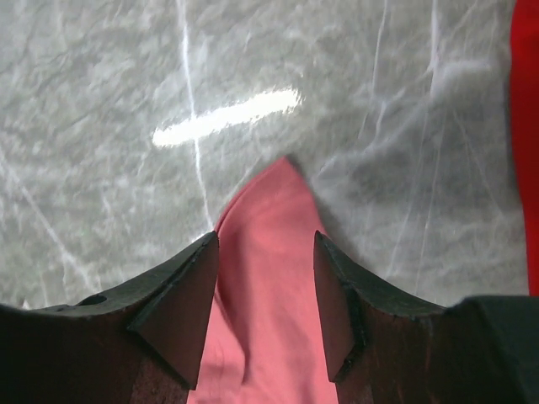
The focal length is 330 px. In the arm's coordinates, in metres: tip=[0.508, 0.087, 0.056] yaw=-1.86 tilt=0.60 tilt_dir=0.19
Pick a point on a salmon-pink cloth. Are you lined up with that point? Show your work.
Salmon-pink cloth: at (263, 358)
Spot straight below the gripper: (286, 212)
Error right in the picture ≈ -0.017 m
Error up in the picture ≈ -0.111 m
Picture right, in the arm's axes = (cos(yaw), sin(yaw)) = (cos(-1.86), sin(-1.86)) = (-0.285, -0.958)
Picture up, in the arm's axes = (-sin(yaw), cos(yaw)) = (0.958, -0.285)
Move = error right × picture right + error up × picture up = -0.017 × (-0.285, -0.958) + (-0.111) × (0.958, -0.285) = (-0.101, 0.048) m
Goal = tip + move = (0.508, 0.087) + (-0.101, 0.048) = (0.407, 0.135) m
Distance to move = √((-0.101)² + 0.048²) = 0.112 m
Lined up (within 0.02 m)? 0.112 ≥ 0.02, so no
